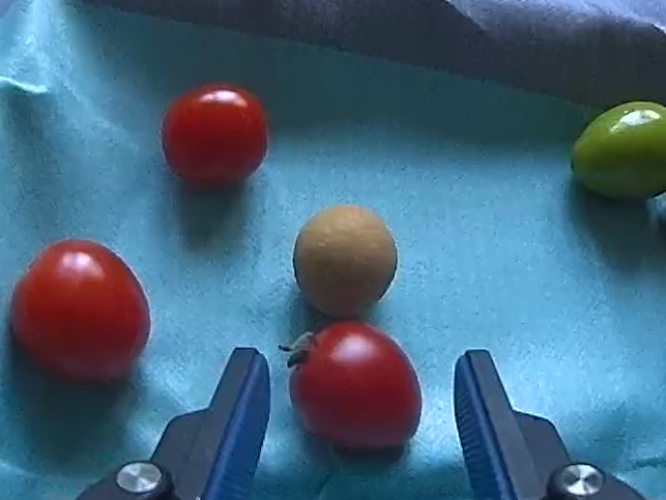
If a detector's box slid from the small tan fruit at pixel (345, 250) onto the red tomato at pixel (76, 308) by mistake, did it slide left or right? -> left
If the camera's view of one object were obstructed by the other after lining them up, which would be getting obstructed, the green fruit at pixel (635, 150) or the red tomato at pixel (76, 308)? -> the green fruit
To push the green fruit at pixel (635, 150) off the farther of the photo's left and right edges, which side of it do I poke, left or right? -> right
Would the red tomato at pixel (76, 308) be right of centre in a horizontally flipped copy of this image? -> yes
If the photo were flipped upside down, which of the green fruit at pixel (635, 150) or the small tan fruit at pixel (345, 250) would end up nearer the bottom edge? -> the green fruit
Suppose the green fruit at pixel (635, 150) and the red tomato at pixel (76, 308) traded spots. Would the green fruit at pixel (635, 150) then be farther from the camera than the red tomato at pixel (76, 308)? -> no
